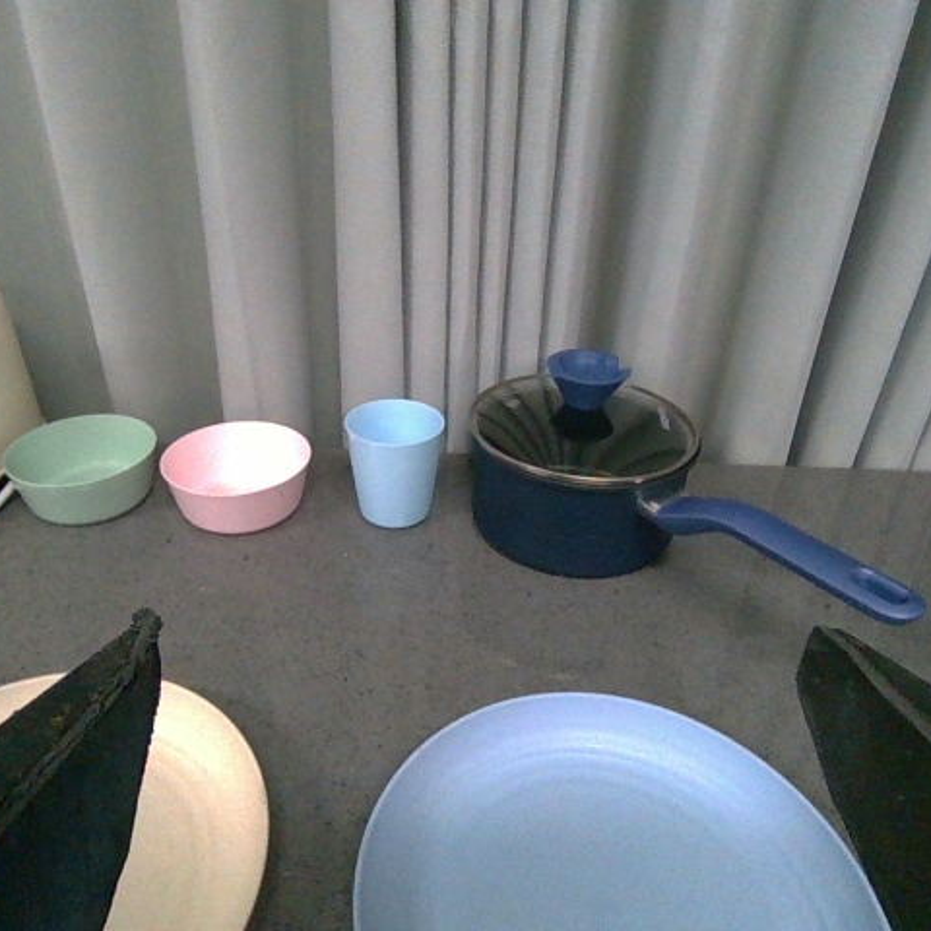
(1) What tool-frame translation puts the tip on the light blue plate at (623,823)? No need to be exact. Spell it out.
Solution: Ninety-seven millimetres to the right, two hundred sixty-nine millimetres down, one hundred sixty-six millimetres forward.
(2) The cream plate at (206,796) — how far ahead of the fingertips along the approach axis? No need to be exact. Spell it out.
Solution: One hundred seventy-two millimetres.
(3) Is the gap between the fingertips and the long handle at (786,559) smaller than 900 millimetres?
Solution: Yes.
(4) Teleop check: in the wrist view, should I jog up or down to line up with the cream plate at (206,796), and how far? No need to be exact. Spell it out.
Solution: Two hundred fifty-seven millimetres down.
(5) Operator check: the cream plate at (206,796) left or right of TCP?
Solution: Left.
